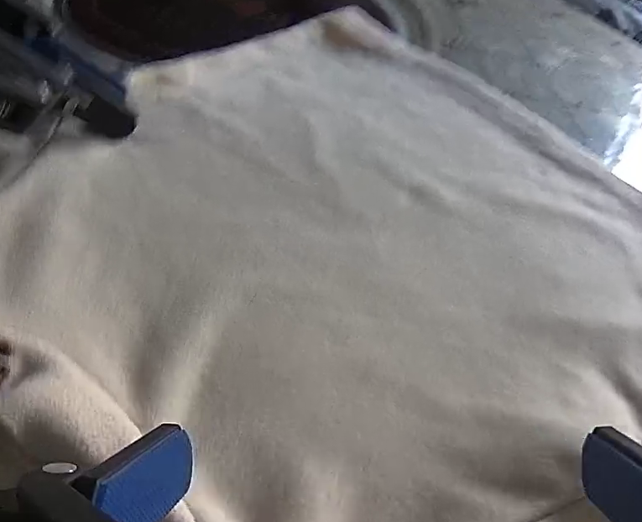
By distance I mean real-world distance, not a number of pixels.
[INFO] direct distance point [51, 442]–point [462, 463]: 11.5 cm
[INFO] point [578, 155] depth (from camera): 32.1 cm
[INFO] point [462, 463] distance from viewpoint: 17.3 cm
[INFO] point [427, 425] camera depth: 18.2 cm
